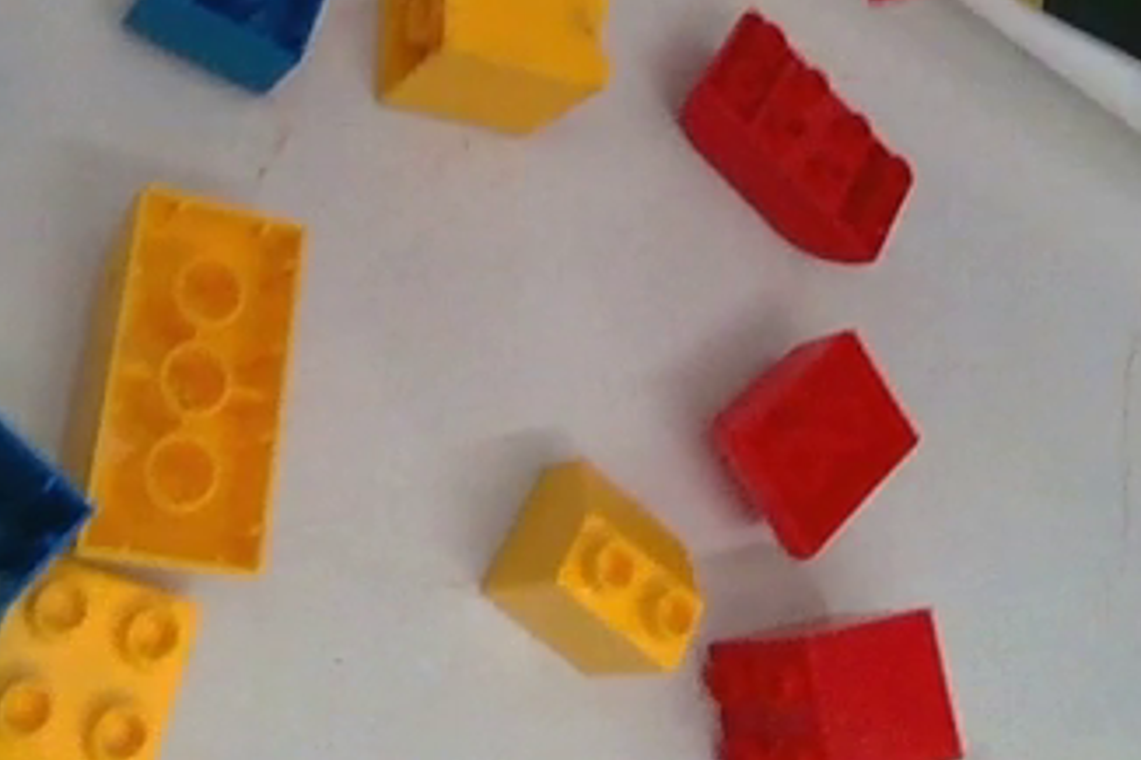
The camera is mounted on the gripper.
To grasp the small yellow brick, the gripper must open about 4.4 cm.
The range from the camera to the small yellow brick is 25.4 cm.
